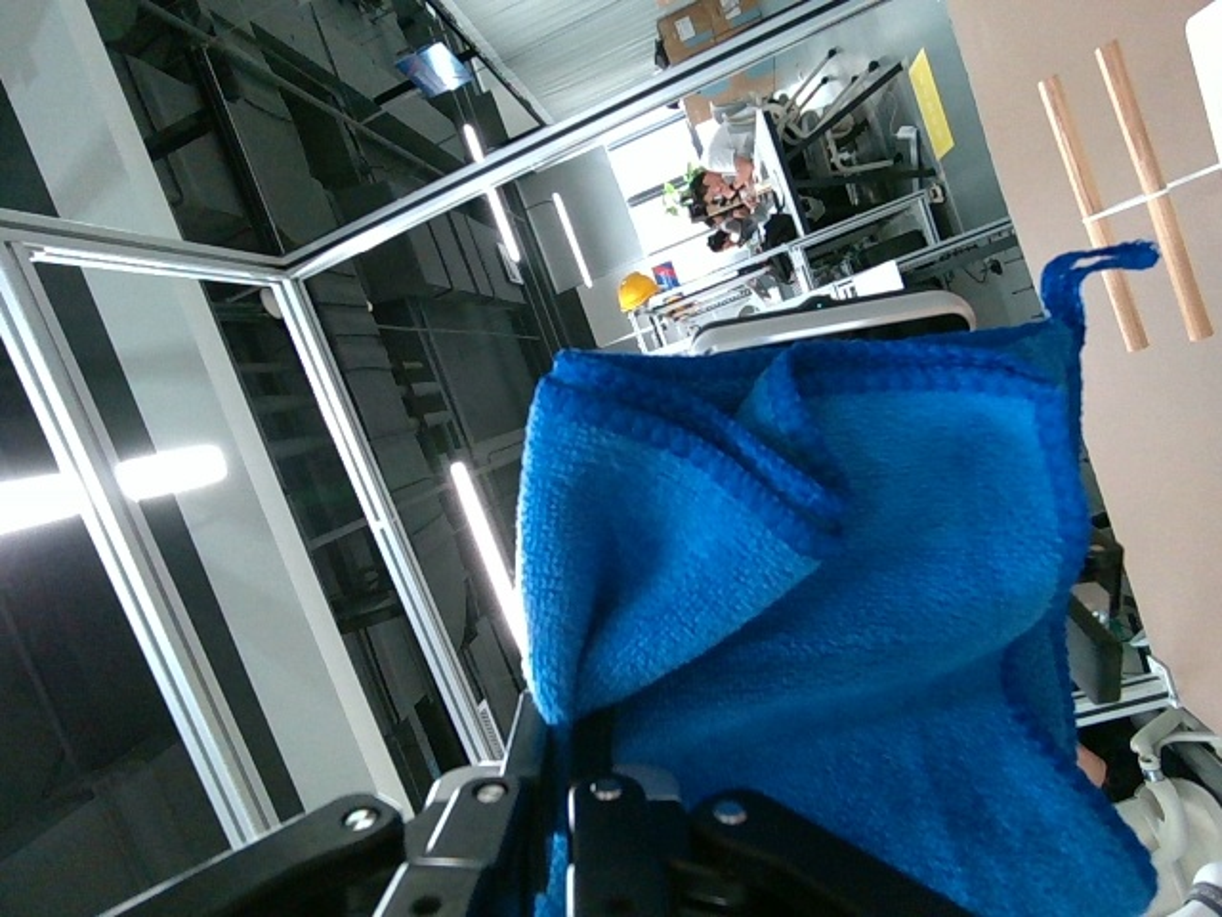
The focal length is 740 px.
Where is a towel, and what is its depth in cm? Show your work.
Pixel: (841, 595)
Opposite edges: (520, 579), (1075, 579)
Apparent span = 1075 - 520 = 555 px
Actual span ≈ 11.1 cm
Depth = focal length × actual span / apparent span = 740 × 11.1 / 555 = 14.8 cm
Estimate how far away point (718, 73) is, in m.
1.051
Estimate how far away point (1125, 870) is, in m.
0.143
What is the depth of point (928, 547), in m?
0.154
